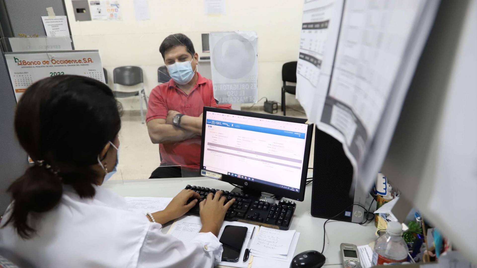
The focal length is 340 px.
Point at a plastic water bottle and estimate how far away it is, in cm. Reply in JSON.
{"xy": [390, 246], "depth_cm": 93.9}
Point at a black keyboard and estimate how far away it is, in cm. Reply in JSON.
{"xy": [251, 209], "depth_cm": 130.3}
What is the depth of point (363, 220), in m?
1.255
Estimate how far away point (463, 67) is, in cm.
46.3
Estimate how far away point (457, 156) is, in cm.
47.1
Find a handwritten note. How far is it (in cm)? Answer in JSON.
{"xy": [147, 204], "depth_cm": 141.3}
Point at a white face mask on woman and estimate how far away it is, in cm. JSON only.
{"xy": [114, 169], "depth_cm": 111.1}
